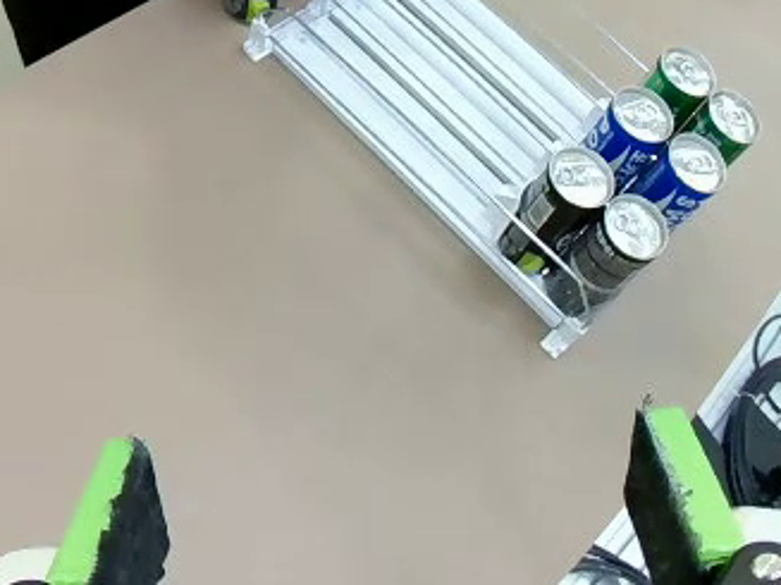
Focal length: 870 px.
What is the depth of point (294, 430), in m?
0.601
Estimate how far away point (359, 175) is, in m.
0.718
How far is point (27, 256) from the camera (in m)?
0.626
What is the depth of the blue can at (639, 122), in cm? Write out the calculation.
Physical size ≈ 6.3 cm
Edge pixels: (604, 158), (662, 100)
Apparent size = √((662 − 604)² + (158 − 100)²) = 82 px
Depth = focal length × physical size / apparent size = 870 × 6.3 / 82 = 66.8 cm
